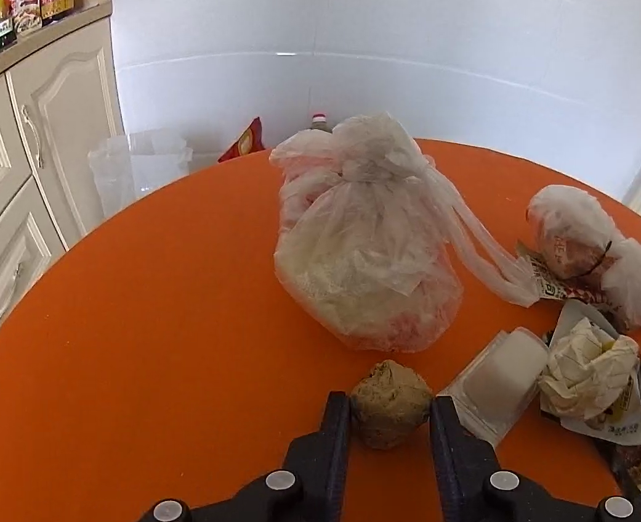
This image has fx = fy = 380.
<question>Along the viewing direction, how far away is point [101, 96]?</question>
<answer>approx. 79.8 cm</answer>
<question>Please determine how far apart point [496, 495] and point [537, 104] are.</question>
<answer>approx. 103.0 cm</answer>
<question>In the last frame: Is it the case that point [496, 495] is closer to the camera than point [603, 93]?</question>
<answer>yes</answer>
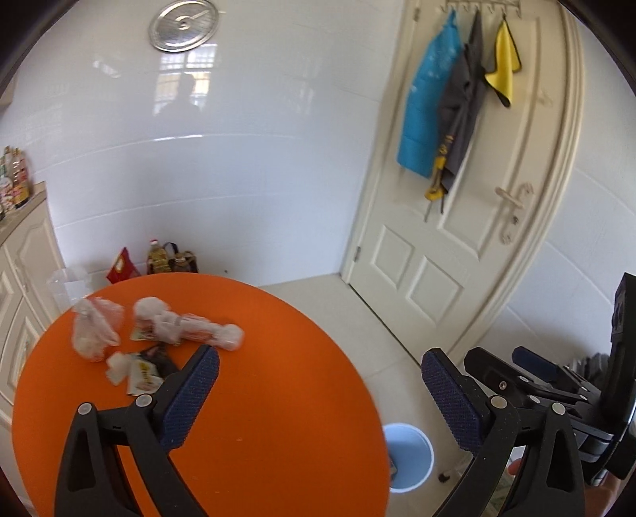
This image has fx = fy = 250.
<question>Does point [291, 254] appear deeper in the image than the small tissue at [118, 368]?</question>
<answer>yes</answer>
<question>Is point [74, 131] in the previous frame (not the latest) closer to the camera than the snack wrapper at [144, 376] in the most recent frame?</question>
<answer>no</answer>
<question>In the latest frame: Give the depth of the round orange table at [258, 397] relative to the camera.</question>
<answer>approx. 30.9 cm</answer>
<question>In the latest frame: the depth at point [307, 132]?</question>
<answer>approx. 111.7 cm</answer>
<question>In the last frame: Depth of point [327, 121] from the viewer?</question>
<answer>approx. 112.1 cm</answer>
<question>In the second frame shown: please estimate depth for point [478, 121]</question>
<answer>approx. 81.6 cm</answer>
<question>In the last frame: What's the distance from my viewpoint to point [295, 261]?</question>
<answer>approx. 159.3 cm</answer>
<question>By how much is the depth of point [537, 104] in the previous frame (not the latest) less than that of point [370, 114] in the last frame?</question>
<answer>35.5 cm</answer>
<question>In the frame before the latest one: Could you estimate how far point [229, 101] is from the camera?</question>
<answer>approx. 85.6 cm</answer>
